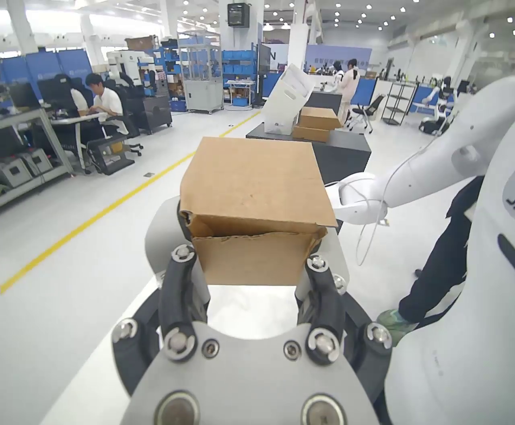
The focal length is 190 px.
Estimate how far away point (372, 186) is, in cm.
44.2
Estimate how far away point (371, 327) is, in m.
0.07
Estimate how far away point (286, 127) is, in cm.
122.2
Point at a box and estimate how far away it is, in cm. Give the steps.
Location: (256, 207)
Edge pixels: (180, 210), (333, 213)
Span in pixels = sqrt((333 - 180)**2 + (213 - 210)**2) = 153 px
Real span ~ 7.9 cm
Distance from the camera = focal length * real span / span in pixels = 190 * 7.9 / 153 = 9.8 cm
